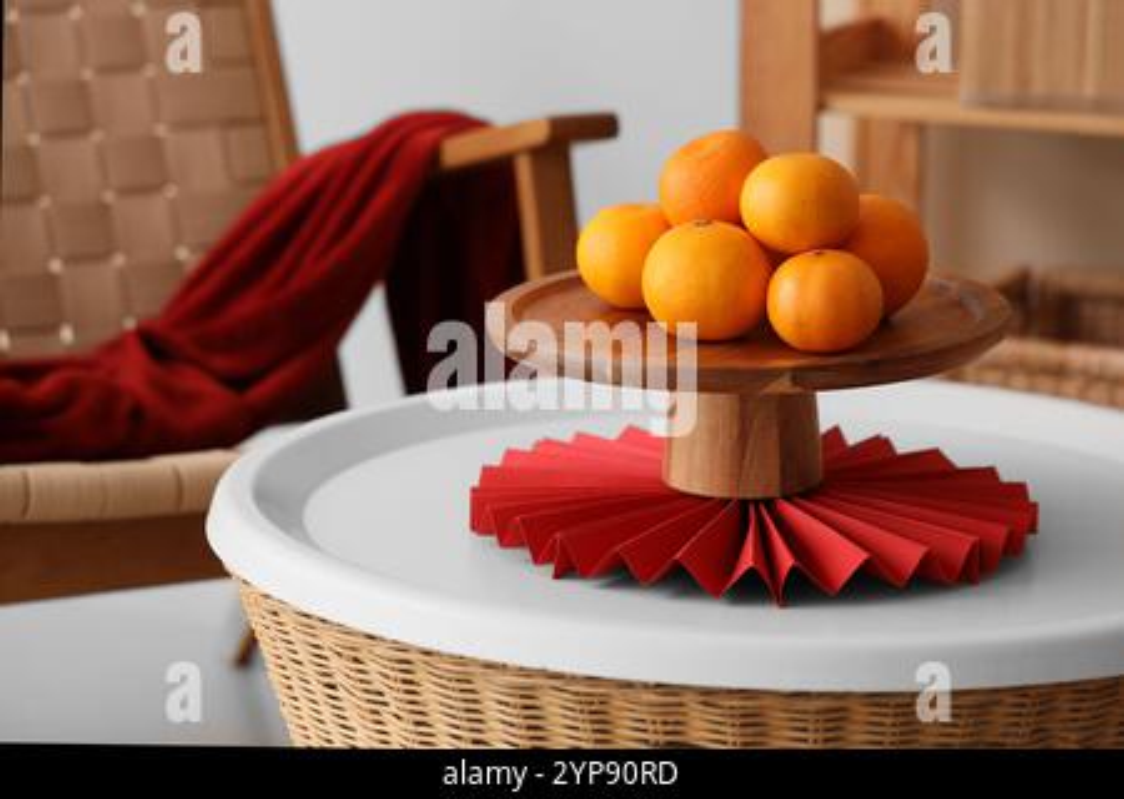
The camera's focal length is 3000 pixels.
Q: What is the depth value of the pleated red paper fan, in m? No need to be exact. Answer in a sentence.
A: The estimated depth of the pleated red paper fan from the camera is 1.6 m.
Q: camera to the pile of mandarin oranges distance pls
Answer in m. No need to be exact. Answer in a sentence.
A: The estimated depth of the pile of mandarin oranges from the camera is 1.6 m.
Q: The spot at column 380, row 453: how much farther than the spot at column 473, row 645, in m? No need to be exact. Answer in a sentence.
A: In this image, the spot at column 380, row 453 is behind the spot at column 473, row 645 by roughly 0.4 m.
